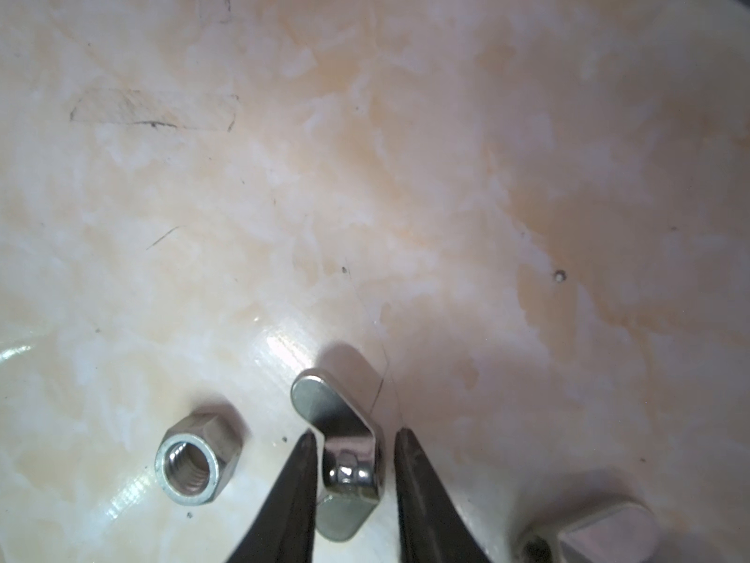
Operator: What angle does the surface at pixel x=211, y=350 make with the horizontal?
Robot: 0 degrees
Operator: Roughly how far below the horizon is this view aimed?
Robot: 83 degrees
